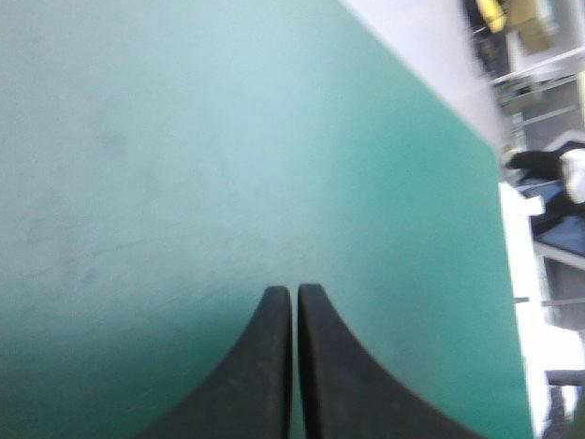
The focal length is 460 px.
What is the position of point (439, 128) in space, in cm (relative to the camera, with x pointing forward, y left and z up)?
(72.8, -23.1, 14.4)

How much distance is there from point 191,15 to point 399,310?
372 mm

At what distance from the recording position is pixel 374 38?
1.986 feet

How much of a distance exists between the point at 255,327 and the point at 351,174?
421 mm

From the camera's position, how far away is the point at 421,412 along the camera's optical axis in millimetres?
66

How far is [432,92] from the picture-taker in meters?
0.735

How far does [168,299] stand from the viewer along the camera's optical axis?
1.020 feet

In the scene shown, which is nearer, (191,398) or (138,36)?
(191,398)

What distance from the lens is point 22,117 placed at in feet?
0.842

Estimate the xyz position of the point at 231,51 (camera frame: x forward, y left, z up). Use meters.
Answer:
(0.390, 0.052, 0.144)

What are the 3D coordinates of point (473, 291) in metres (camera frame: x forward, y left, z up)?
(0.703, -0.269, -0.107)

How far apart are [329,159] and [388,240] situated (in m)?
0.132

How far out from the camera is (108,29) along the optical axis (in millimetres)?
303

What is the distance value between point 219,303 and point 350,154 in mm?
245

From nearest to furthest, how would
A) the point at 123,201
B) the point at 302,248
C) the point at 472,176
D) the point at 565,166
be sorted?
the point at 123,201, the point at 302,248, the point at 472,176, the point at 565,166

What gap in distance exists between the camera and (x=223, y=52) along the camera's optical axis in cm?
38.2

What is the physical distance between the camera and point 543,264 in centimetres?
396.9

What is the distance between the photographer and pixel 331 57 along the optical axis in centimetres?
51.2

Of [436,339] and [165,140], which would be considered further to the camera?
[436,339]

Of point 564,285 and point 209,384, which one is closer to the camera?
point 209,384

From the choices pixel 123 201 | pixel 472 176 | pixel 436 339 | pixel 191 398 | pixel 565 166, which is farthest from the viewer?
pixel 565 166

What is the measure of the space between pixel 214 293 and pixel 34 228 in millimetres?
130

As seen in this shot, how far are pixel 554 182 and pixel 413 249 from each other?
343.2 centimetres
